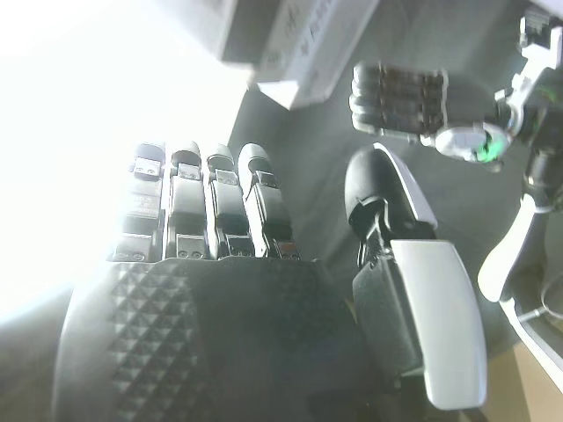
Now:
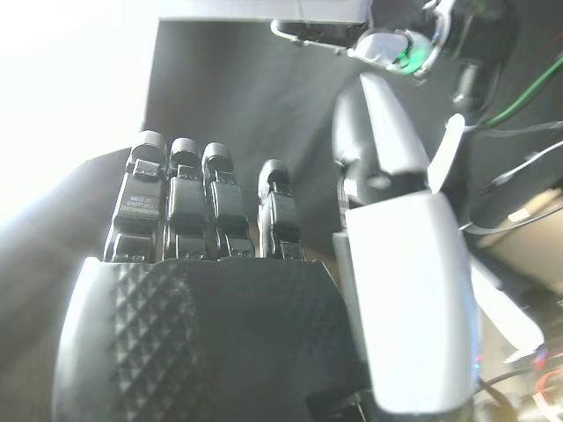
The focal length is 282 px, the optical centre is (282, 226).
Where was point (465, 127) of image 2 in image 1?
[536, 208]
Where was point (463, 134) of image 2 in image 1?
[534, 214]
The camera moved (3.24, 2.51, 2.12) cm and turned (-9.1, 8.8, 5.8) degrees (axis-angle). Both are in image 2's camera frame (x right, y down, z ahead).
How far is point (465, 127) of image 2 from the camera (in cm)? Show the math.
Match in image 1: (536, 208)
Lens distortion: too large to triangulate
Estimated depth: about 42.7 cm
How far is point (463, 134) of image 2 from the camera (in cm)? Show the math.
Match in image 1: (534, 214)
Lens distortion: too large to triangulate
Estimated depth: about 43.2 cm
